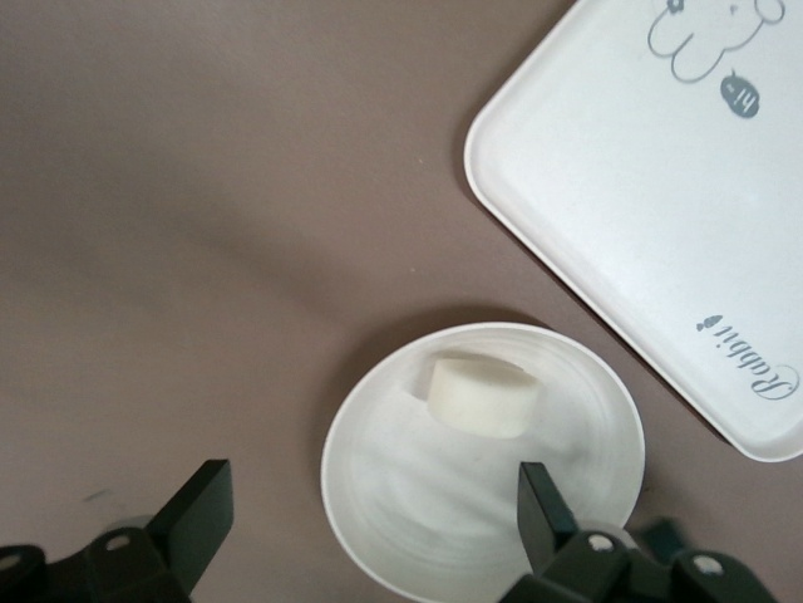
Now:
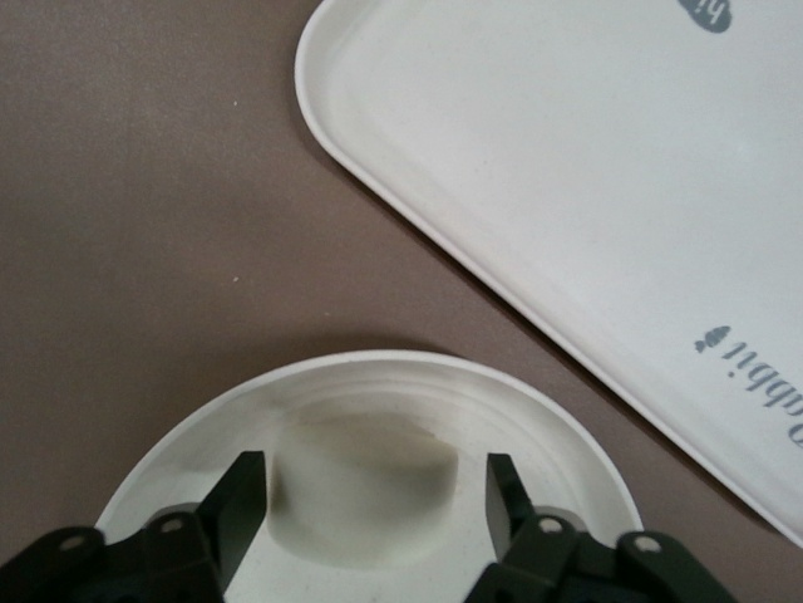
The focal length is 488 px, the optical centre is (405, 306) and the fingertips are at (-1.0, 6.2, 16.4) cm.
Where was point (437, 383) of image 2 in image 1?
[529, 341]
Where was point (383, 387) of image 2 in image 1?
[495, 340]
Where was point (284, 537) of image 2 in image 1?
[435, 414]
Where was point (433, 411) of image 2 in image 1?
[524, 355]
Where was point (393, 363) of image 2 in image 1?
[506, 329]
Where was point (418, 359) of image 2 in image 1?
[522, 329]
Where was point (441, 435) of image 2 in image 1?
[527, 369]
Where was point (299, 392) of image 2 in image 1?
[447, 341]
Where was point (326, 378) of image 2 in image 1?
[464, 334]
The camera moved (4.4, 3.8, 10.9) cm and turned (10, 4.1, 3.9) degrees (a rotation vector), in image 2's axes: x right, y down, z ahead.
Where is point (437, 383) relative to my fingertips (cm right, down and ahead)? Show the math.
Same point in image 1: (529, 341)
Lens distortion: small
With the camera's turn undone = (529, 341) rotated by (-10, -4.1, -3.9) degrees = (500, 420)
Parallax in x = 500 - 437 = 63 px
Pixels from centre = 500 - 405 = 95 px
Depth = (focal length * move right - pixels from centre * move ahead) / parallax = (488 * 4.4 - 95 * 10.9) / 63 = (2147.2 - 1035.5) / 63 = 1111.7 / 63 = 17.6 cm
Right of the camera = (x - centre x) * depth / focal length = (437 - 405) * 17.6 / 488 = 1.2 cm
Down from the camera = (y - centre y) * depth / focal length = (383 - 306) * 17.6 / 488 = 2.8 cm
Offset = (right, down, depth) - fingertips = (1.2, 2.8, 17.6) - (-1.0, 6.2, 16.4) = (2.2, -3.4, 1.2) cm
Between the fingers? no
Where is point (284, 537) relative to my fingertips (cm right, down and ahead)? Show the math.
Same point in image 1: (435, 414)
Lens distortion: small
With the camera's turn undone = (435, 414) rotated by (-10, -4.1, -3.9) degrees = (411, 506)
Parallax in x = 411 - 284 = 127 px
Pixels from centre = 411 - 405 = 6 px
Depth = (focal length * move right - pixels from centre * move ahead) / parallax = (488 * 4.4 - 6 * 10.9) / 127 = (2147.2 - 65.4) / 127 = 2081.8 / 127 = 16.4 cm
Right of the camera = (x - centre x) * depth / focal length = (284 - 405) * 16.4 / 488 = -4.1 cm
Down from the camera = (y - centre y) * depth / focal length = (537 - 306) * 16.4 / 488 = 7.8 cm
Offset = (right, down, depth) - fingertips = (-4.1, 7.8, 16.4) - (-1.0, 6.2, 16.4) = (-3.1, 1.6, 0.0) cm
Between the fingers? maybe
